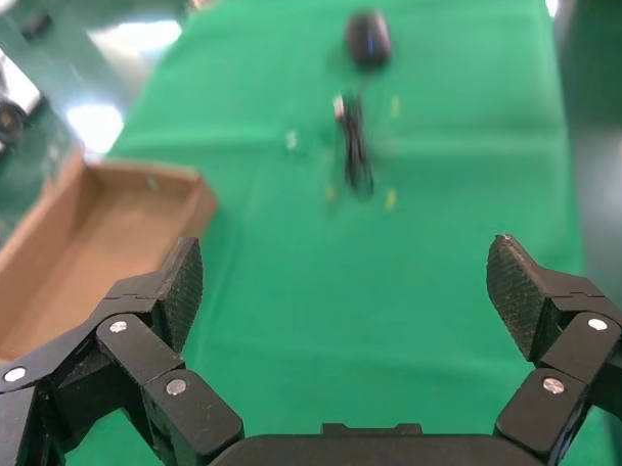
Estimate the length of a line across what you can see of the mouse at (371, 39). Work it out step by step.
Actual size ≈ 6.0 cm
Endpoints: (347, 44), (389, 36)
Size in pixels = sqrt((389 - 347)^2 + (44 - 36)^2) = 43 px
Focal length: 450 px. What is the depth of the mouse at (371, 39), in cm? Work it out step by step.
Distance from the camera = focal length * actual size / size in pixels = 450 * 6.0 / 43 = 62.8 cm
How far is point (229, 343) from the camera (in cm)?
42.4
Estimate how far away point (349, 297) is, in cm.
43.0
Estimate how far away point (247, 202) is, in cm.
53.2
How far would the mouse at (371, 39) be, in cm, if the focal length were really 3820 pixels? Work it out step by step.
Distance from the camera = focal length * actual size / size in pixels = 3820 * 6.0 / 43 = 533.0 cm
